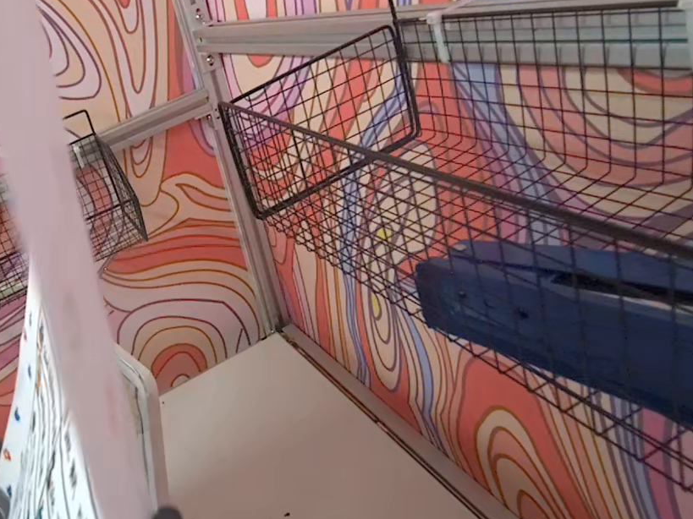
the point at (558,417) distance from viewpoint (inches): 22.9
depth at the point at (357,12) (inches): 21.1
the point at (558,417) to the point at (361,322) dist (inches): 10.6
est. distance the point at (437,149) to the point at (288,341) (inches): 18.9
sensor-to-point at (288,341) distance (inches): 37.5
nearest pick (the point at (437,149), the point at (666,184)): point at (666,184)
